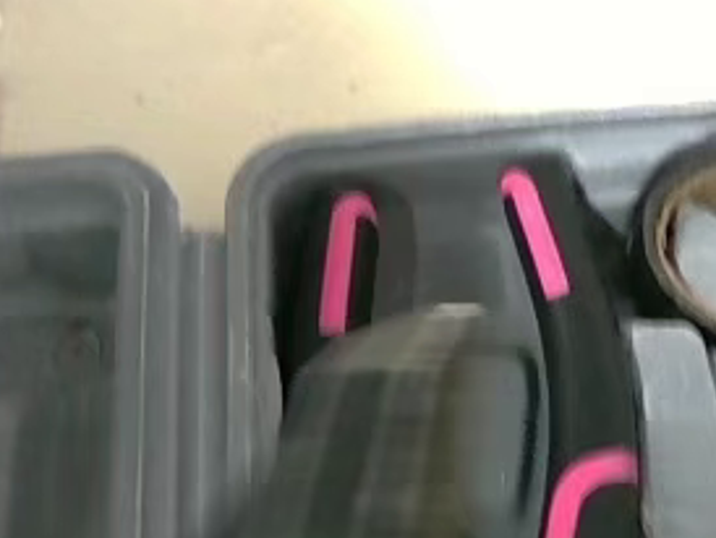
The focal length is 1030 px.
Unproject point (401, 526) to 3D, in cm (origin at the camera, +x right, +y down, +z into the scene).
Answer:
(0.3, 1.6, 6.3)

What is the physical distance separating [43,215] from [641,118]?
4.27 inches

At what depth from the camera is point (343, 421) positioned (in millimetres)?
71

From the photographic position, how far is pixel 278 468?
0.070 metres

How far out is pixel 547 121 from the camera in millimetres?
187

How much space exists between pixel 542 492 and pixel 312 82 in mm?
100

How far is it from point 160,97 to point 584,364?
0.108 meters

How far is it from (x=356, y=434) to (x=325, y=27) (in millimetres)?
166

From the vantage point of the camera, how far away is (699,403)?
155mm

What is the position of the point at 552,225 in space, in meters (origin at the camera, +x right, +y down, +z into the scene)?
(0.034, -0.008, 0.175)

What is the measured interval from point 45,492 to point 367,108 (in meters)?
0.093

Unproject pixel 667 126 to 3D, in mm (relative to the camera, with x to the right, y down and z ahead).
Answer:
(58, -27, 187)

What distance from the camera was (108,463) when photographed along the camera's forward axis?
0.545 feet

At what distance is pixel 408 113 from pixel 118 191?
58 mm

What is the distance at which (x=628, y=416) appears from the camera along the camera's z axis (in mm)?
152

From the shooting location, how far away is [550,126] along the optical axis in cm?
18.7

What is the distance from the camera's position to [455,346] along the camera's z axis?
7.7 cm

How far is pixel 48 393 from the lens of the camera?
0.580ft
